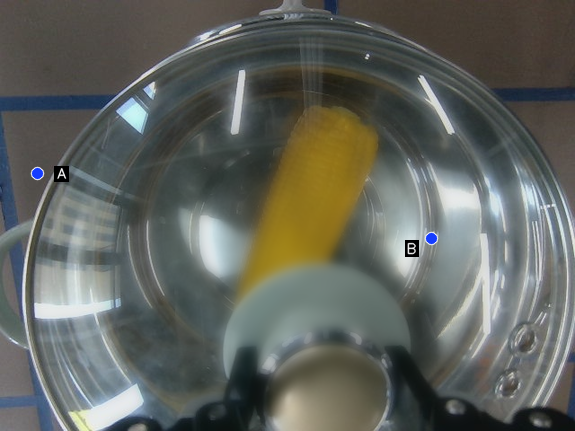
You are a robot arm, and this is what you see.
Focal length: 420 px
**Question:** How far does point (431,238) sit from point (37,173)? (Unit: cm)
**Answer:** It comes to 28.2 cm.

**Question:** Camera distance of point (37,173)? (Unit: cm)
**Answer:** About 30.0 cm.

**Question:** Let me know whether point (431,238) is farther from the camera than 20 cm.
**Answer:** yes

